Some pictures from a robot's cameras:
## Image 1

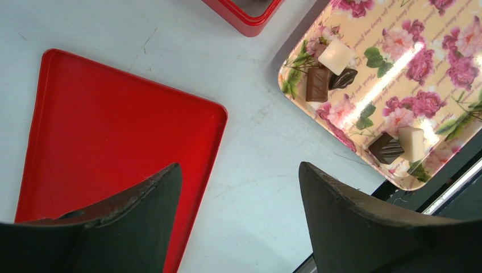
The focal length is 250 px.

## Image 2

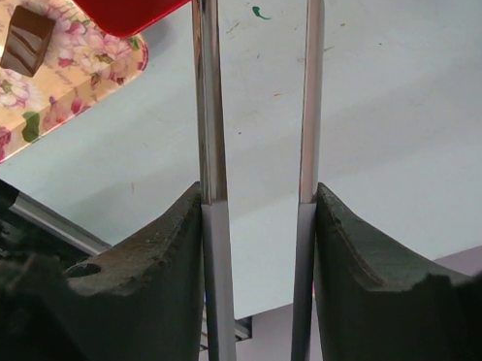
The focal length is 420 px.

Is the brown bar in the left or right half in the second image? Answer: left
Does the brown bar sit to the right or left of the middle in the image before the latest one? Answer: right
